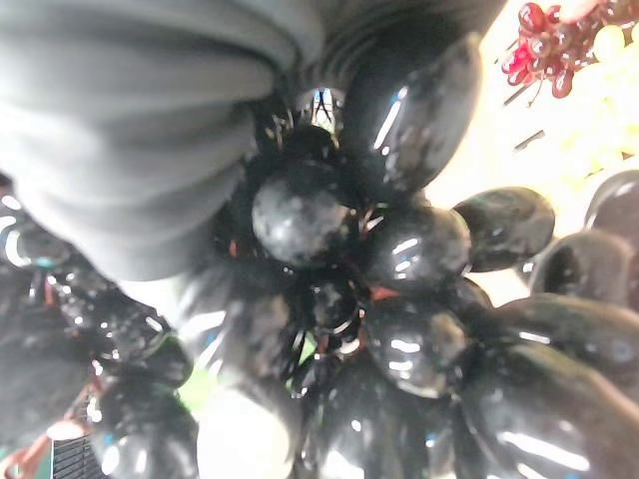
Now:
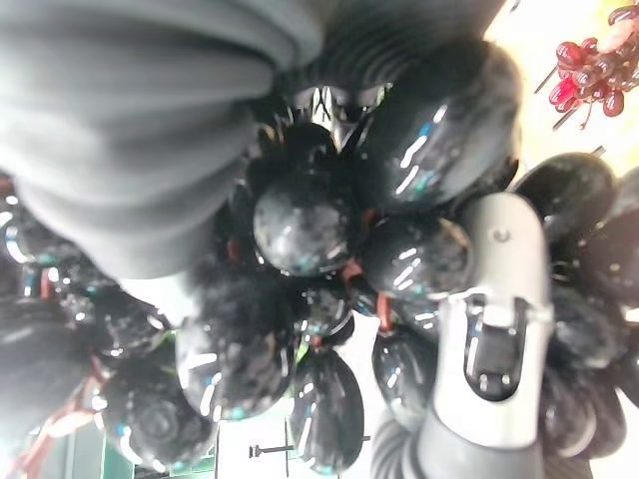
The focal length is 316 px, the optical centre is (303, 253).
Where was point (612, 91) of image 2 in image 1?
[564, 69]
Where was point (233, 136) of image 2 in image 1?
on the gripper
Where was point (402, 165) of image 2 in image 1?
moved
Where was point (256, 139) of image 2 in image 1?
on the gripper
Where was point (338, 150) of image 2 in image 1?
on the gripper
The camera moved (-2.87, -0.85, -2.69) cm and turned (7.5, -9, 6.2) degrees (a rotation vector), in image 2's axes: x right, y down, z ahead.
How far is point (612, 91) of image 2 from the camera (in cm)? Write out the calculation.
Same point in image 1: (564, 69)
Lens distortion: small
Without the rotation = (564, 69) rotated by (-7.5, 9, -6.2) degrees = (612, 68)
Disparity in y = 68 - 91 = -23 px
Pixels from centre = 68 - 253 = -185 px
Depth = (focal length * move down - pixels from centre * move ahead) / disparity = (316 * (-0.85) - (-185) * (-2.69)) / (-23) = (-268.6 - 497.65) / (-23) = -766.25 / (-23) = 33.3 cm
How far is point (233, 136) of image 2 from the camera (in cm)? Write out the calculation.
Same point in image 1: it moves with the camera, so can't triangulate
Depth ≈ 5.6 cm
